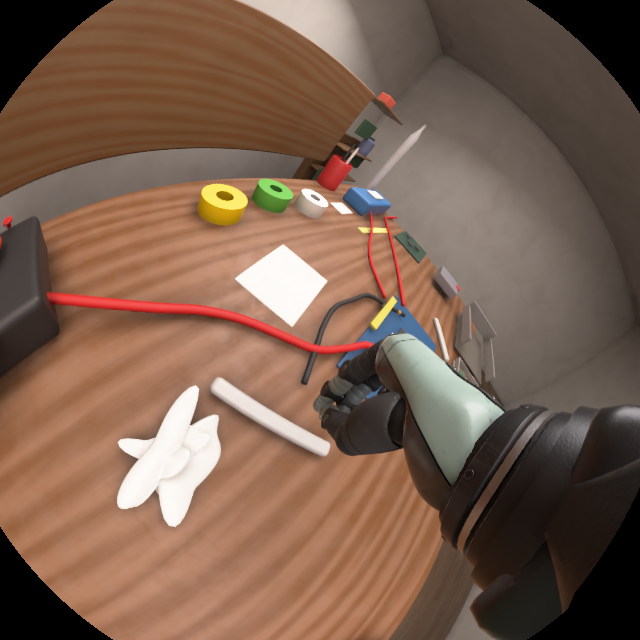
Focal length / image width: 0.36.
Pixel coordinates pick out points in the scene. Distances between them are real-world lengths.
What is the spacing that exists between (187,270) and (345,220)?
63.7cm

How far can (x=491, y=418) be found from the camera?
5.8 centimetres

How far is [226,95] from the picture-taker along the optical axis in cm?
44.6

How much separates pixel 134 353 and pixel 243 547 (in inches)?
11.71

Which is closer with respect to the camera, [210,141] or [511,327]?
[210,141]

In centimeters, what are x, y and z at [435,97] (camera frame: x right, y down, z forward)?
(143.0, -275.4, 161.3)

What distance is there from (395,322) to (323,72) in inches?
40.70

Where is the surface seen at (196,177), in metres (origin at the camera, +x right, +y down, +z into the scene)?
(-0.991, -1.144, 1.410)

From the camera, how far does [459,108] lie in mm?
1544

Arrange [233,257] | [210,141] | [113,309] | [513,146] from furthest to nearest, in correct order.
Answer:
[513,146] → [210,141] → [233,257] → [113,309]

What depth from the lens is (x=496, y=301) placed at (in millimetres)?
2420

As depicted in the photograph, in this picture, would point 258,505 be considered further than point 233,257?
No

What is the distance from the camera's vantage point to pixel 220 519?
19.0 cm

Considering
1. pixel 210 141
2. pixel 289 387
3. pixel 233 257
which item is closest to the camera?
pixel 289 387

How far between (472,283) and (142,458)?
10.811ft

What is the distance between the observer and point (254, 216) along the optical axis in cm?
53.1

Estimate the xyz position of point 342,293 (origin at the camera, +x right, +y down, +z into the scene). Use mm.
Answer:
(55, -64, 554)

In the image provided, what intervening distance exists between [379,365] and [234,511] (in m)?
0.273

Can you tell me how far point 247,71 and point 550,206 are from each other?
10.504 feet

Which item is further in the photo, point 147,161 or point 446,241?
point 446,241

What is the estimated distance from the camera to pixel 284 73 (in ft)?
1.555

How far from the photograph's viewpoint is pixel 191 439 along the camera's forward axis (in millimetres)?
220

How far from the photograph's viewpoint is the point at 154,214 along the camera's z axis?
36.2 centimetres
